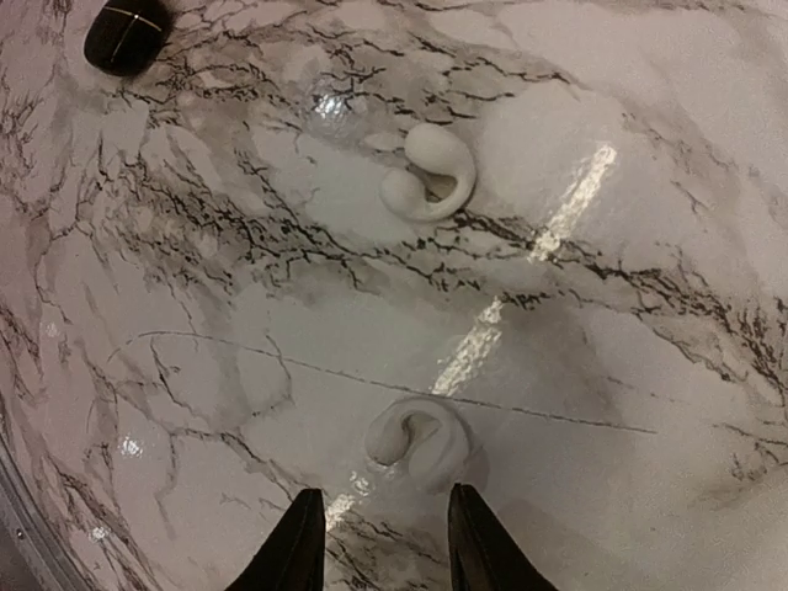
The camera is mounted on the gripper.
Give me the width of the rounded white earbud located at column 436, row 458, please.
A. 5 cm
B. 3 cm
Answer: B. 3 cm
